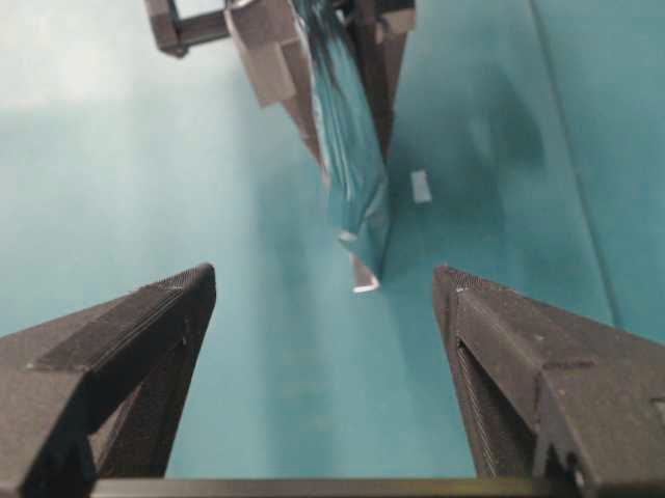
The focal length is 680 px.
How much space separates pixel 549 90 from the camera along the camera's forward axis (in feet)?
1.261

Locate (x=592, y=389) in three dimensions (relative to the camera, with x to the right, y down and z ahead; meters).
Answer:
(0.032, 0.016, 0.083)

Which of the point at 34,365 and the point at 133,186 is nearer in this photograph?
the point at 34,365

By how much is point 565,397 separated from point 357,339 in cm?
27.2

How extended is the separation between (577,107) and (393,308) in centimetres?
15.6

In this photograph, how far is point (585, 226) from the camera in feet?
1.191

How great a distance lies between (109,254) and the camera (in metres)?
0.371

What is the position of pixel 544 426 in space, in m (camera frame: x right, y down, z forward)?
(0.028, 0.022, 0.089)

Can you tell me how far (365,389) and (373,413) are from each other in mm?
13

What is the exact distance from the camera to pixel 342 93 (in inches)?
10.13

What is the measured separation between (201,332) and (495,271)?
241 millimetres

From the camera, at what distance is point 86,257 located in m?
0.371

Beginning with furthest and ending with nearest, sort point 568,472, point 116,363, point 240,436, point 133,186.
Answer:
point 133,186 > point 240,436 > point 116,363 > point 568,472

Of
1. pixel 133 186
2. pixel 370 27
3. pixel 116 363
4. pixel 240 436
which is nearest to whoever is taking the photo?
pixel 116 363

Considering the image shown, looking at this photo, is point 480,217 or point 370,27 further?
point 480,217

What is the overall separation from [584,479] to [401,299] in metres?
0.279

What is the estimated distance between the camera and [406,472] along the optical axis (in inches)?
13.13

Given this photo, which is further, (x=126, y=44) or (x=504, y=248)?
(x=126, y=44)

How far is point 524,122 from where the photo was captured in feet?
1.247

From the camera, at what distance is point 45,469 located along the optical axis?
0.273 feet

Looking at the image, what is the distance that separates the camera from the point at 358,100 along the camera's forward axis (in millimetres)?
261

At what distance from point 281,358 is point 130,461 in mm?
235

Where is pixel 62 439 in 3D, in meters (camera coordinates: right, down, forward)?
(-0.034, 0.023, 0.087)
